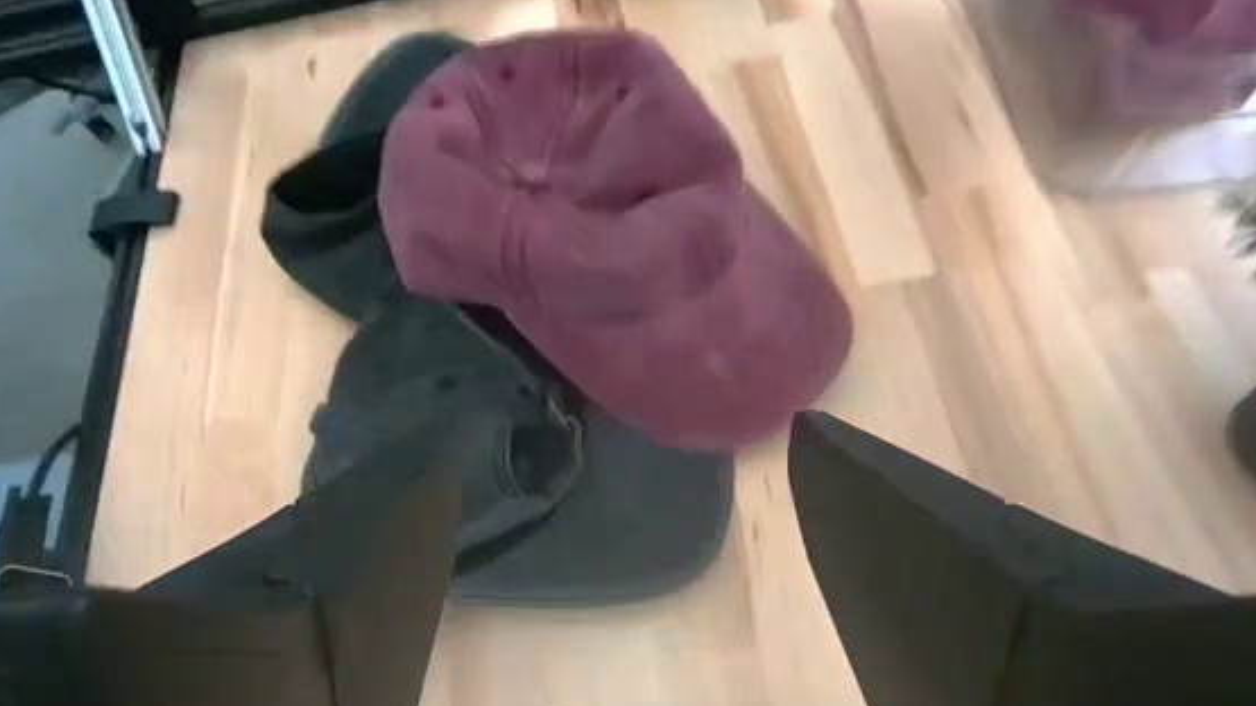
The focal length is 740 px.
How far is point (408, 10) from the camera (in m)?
0.553
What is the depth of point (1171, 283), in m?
0.368
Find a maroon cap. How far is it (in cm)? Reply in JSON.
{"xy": [578, 218], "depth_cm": 34.5}
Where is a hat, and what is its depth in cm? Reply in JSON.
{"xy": [598, 508], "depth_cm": 34.1}
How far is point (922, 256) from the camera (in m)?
0.396
